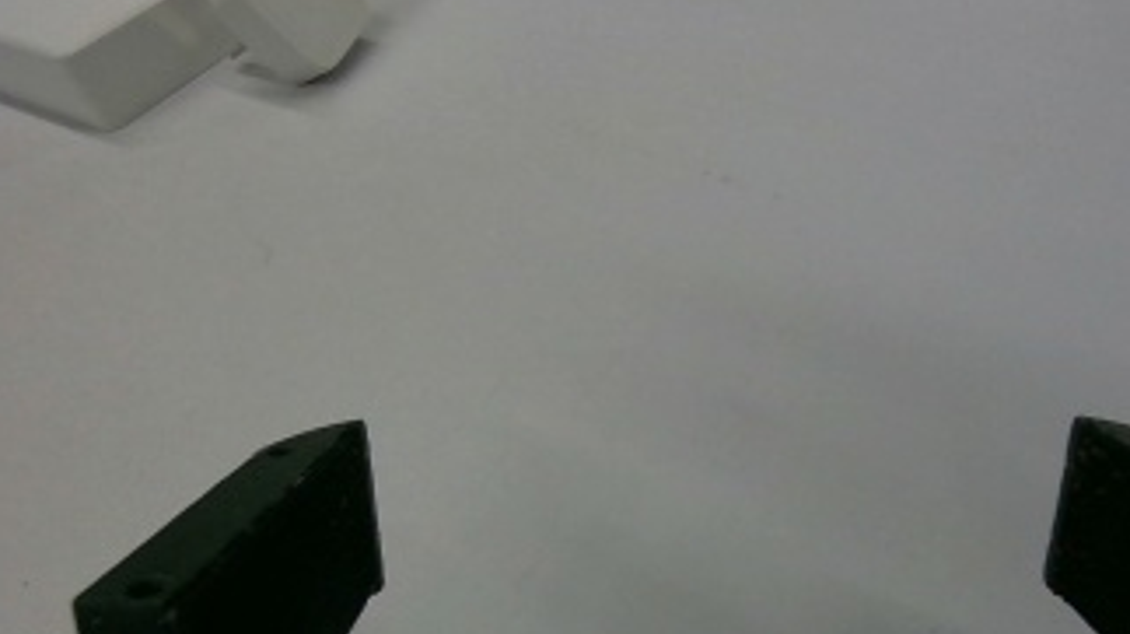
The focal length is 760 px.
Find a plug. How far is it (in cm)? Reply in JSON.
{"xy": [299, 22], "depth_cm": 22.4}
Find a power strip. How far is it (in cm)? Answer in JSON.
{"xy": [64, 40], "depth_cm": 21.7}
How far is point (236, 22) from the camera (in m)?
0.220
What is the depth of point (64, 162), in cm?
22.2
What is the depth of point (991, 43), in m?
0.229
